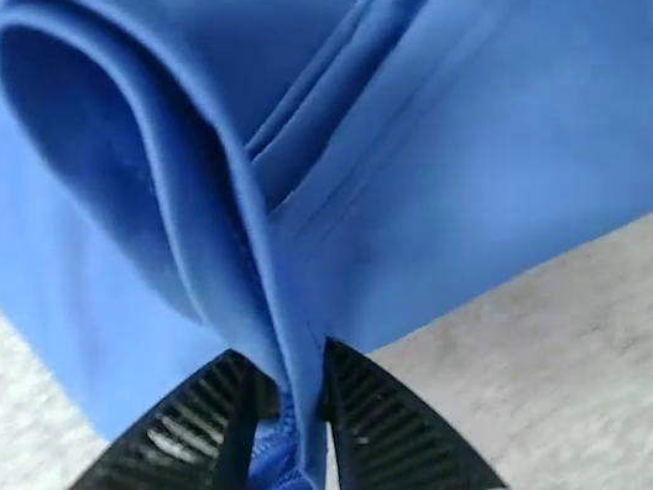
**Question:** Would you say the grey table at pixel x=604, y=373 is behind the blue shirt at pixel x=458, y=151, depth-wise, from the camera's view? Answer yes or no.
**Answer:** yes

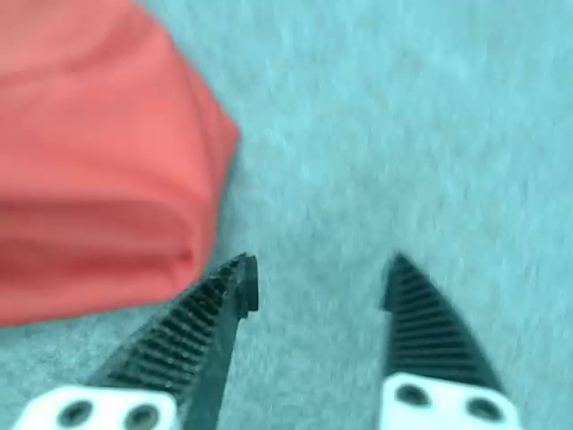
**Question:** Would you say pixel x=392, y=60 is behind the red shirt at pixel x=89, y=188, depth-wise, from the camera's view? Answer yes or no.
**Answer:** yes

